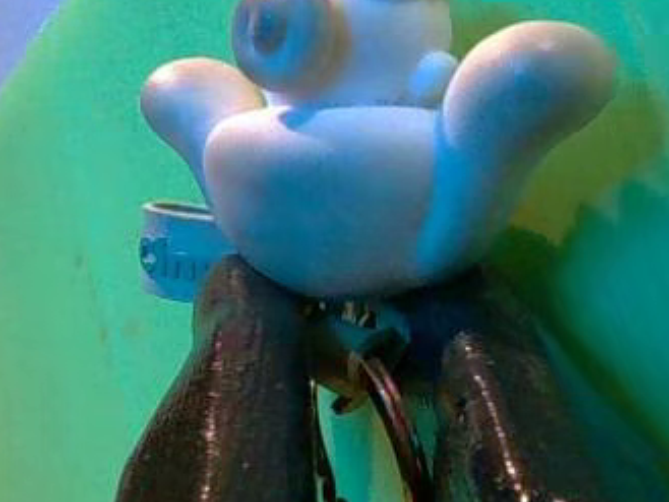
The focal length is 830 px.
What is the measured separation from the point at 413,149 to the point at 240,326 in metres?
0.025

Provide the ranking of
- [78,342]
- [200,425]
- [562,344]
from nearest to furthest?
[200,425]
[562,344]
[78,342]

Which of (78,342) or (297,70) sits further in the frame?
(78,342)

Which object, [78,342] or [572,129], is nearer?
[572,129]

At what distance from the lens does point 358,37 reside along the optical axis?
86 mm

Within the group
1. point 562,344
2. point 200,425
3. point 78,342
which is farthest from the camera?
point 78,342

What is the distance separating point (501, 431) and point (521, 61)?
3.3 cm

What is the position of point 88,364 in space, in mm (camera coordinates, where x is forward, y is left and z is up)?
(191, 58, -27)

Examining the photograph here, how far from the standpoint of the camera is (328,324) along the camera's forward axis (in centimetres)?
9.1

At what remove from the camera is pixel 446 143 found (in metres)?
0.081

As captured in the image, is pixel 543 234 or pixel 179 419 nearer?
pixel 179 419

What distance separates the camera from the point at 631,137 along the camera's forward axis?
86 mm

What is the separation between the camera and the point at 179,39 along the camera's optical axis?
0.484 ft

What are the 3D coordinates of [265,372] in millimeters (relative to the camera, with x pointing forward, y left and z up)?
(75, 6, -11)

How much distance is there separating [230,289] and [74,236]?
11.3 cm

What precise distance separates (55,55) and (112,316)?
0.212ft

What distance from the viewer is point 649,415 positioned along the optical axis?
8.8 centimetres

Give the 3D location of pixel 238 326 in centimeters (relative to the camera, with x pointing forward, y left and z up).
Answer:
(8.2, 1.0, -0.7)

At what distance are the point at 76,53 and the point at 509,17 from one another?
0.389ft

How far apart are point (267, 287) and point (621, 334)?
0.124 feet

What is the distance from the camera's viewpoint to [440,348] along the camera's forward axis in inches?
3.24

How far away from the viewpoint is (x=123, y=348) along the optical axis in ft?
0.577

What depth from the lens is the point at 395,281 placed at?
8.8 cm
